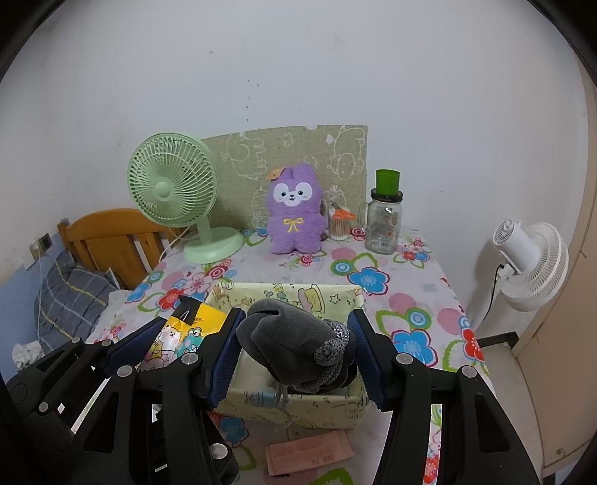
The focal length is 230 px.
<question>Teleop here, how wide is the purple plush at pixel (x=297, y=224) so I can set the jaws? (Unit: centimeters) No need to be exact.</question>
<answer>12 cm, roughly.</answer>
